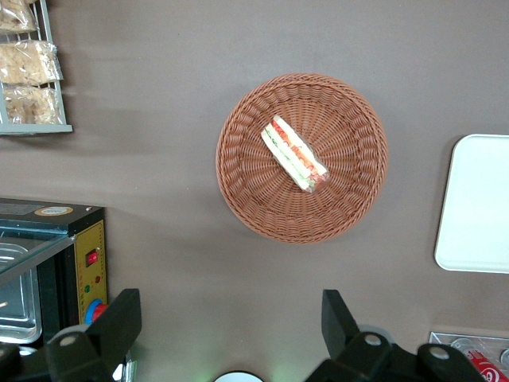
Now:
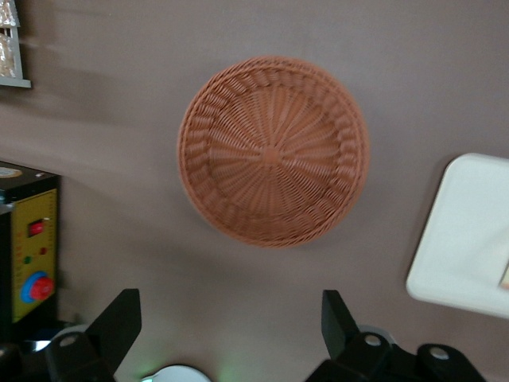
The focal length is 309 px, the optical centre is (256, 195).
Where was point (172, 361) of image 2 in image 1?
[228, 369]
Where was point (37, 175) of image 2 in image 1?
[87, 209]
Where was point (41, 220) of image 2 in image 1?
[95, 250]
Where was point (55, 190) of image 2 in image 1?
[102, 221]
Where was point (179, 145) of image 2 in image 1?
[218, 162]
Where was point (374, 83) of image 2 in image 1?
[380, 85]
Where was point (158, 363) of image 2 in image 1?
[214, 372]
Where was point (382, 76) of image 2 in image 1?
[386, 78]
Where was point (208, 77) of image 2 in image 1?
[233, 100]
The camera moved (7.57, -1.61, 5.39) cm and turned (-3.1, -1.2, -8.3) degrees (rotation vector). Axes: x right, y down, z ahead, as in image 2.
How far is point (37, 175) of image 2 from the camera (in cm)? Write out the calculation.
Match in image 1: (87, 209)
Lens distortion: small
Corrected for the turn = (87, 209) rotated by (3.1, 1.2, 8.3) degrees = (96, 168)
Parallax in x = 96 − 37 = 59 px
Pixels from centre = 96 − 256 = -160 px
Depth = (focal length × move right − pixels from centre × move ahead) / parallax = (309 × 7.57 − (-160) × 5.39) / 59 = (2339.13 − (-862.4)) / 59 = 3201.53 / 59 = 54.3 cm
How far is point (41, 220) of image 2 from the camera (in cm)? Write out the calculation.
Match in image 1: (95, 250)
Lens distortion: small
Corrected for the turn = (95, 250) rotated by (3.1, 1.2, 8.3) degrees = (99, 210)
Parallax in x = 99 − 41 = 58 px
Pixels from centre = 99 − 256 = -157 px
Depth = (focal length × move right − pixels from centre × move ahead) / parallax = (309 × 7.57 − (-157) × 5.39) / 58 = (2339.13 − (-846.23)) / 58 = 3185.36 / 58 = 54.9 cm
